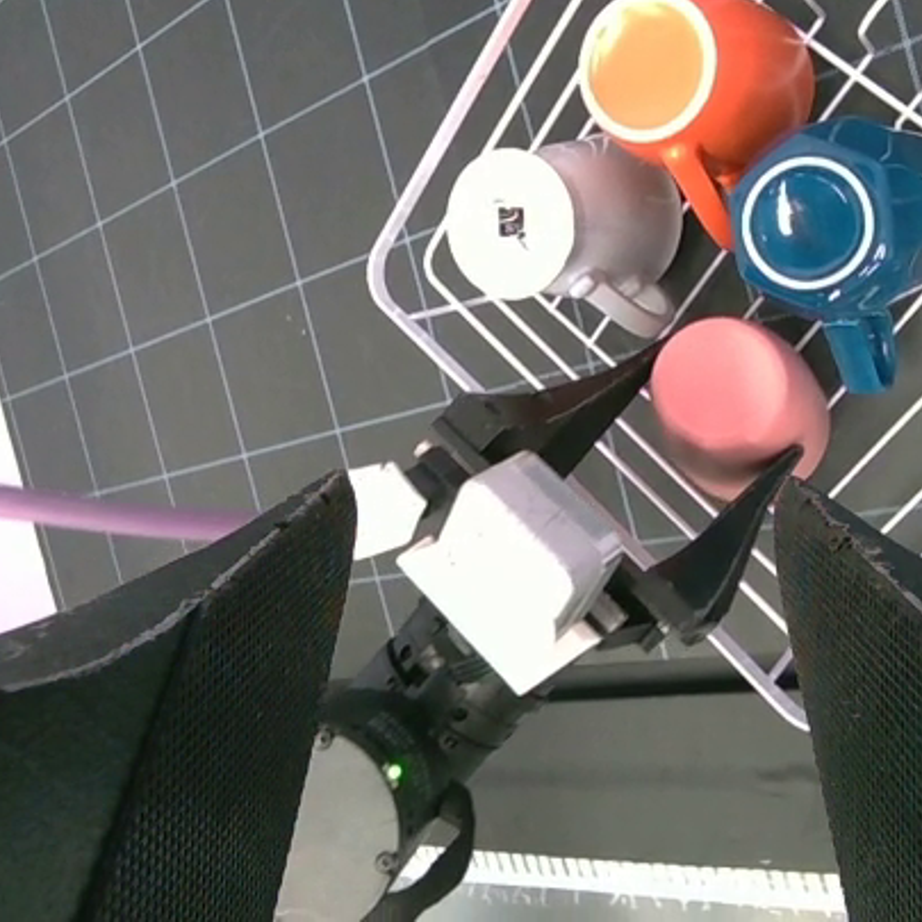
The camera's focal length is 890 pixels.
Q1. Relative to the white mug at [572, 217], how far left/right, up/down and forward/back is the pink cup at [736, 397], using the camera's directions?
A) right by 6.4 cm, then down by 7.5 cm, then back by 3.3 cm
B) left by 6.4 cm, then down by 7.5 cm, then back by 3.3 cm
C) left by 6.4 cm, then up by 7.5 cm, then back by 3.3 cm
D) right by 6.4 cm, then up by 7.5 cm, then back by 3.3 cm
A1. A) right by 6.4 cm, then down by 7.5 cm, then back by 3.3 cm

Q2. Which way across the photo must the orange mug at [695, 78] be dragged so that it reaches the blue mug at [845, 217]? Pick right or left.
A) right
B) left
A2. A) right

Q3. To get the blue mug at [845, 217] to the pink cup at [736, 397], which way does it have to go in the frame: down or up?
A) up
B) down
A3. B) down

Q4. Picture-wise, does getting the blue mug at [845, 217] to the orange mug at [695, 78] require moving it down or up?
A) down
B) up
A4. B) up

